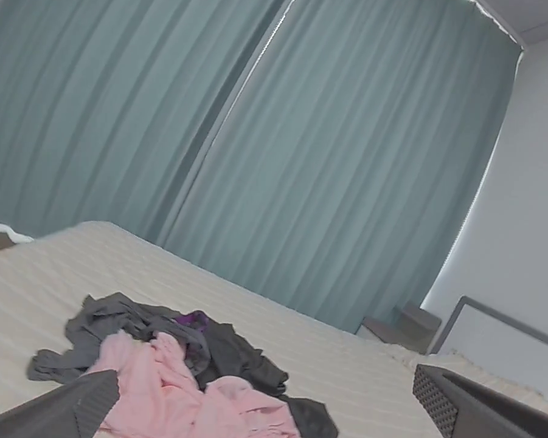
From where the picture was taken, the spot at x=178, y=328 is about 61.5 centimetres away.
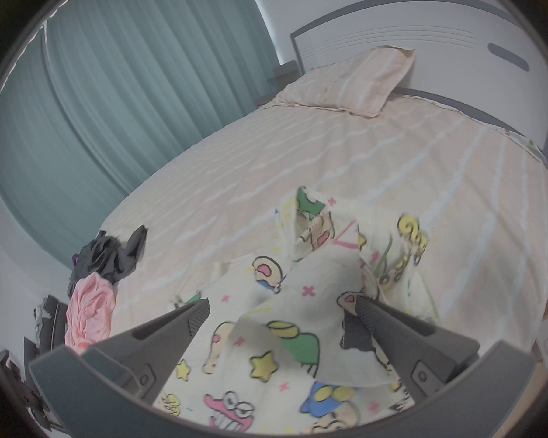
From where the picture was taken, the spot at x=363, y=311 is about 7.8 centimetres away.
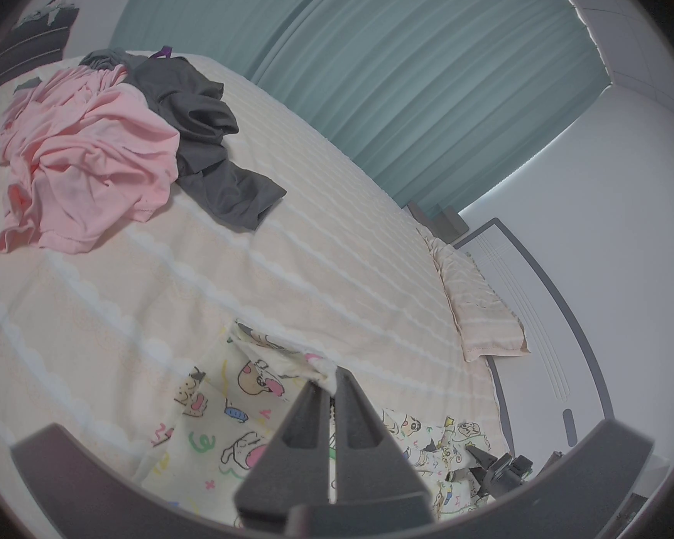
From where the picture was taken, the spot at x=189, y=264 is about 17.5 centimetres away.
